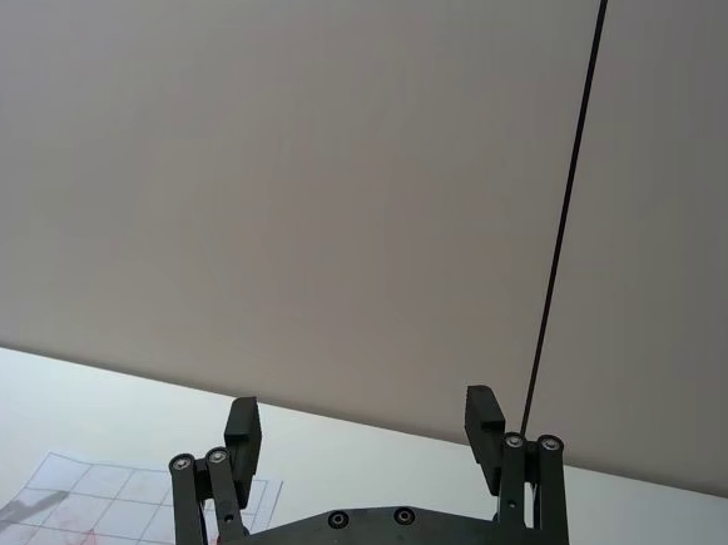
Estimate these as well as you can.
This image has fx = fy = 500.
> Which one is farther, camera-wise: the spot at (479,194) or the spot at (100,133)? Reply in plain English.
The spot at (100,133) sits farther back.
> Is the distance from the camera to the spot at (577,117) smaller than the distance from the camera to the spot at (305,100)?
yes
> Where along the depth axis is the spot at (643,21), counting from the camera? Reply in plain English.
Somewhere near 12.0in.
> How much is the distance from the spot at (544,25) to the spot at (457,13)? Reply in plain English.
Looks like 2.2in.
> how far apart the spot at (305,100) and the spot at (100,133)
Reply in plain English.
That's roughly 8.2in.
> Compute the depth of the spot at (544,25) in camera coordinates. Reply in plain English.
Maybe 12.6in.
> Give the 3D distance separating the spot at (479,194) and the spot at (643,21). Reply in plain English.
roughly 5.6in
